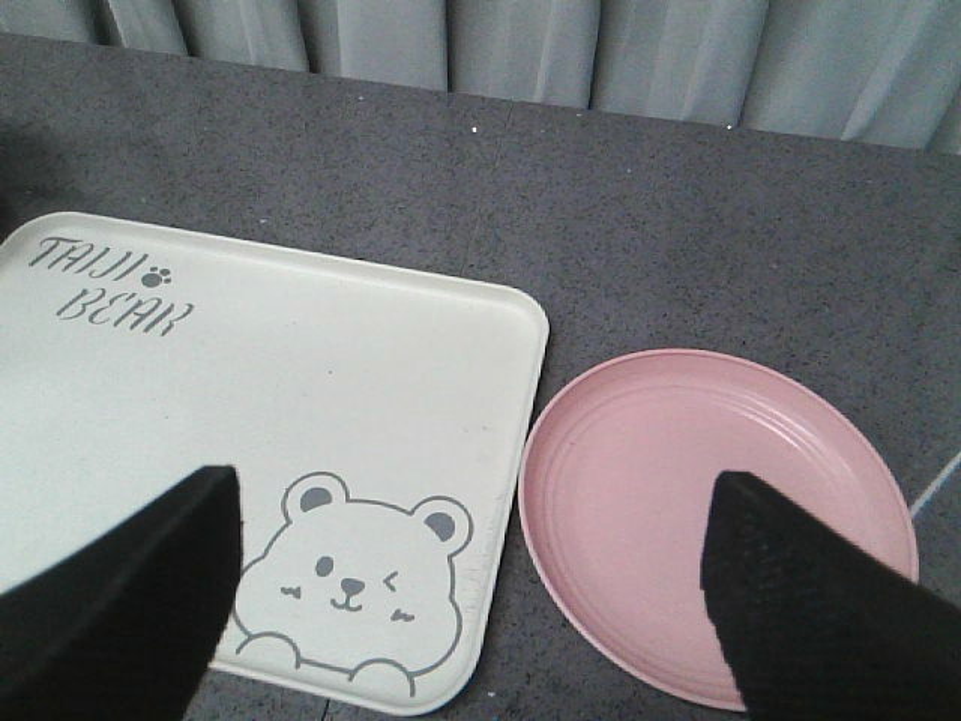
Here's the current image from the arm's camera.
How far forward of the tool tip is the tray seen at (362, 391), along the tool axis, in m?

Approximately 0.311 meters

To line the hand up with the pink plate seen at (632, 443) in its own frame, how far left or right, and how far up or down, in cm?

9.1 centimeters to the right; 14.1 centimeters down

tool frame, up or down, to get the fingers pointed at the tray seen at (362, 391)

Down

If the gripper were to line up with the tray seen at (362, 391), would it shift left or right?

Left

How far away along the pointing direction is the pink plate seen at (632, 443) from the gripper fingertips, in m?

Approximately 0.276 meters

